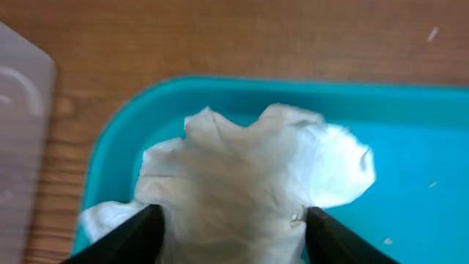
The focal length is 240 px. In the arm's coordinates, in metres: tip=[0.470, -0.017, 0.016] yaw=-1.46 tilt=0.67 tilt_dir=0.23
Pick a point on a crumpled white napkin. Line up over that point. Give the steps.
Crumpled white napkin: at (249, 169)
Spot straight below the gripper: (232, 217)
Error right in the picture ≈ 0.006 m
Error up in the picture ≈ 0.018 m
Picture right, in the arm's axes = (cos(yaw), sin(yaw)) = (cos(-1.46), sin(-1.46)) = (0.111, -0.994)
Picture up, in the arm's axes = (-sin(yaw), cos(yaw)) = (0.994, 0.111)
Move = error right × picture right + error up × picture up = 0.006 × (0.111, -0.994) + 0.018 × (0.994, 0.111) = (0.019, -0.004) m
Target = tip + move = (0.470, -0.017) + (0.019, -0.004) = (0.489, -0.021) m
Distance to move = √(0.019² + (-0.004)²) = 0.019 m
Lined up before moving (within 0.02 m)? 0.019 < 0.02, so yes
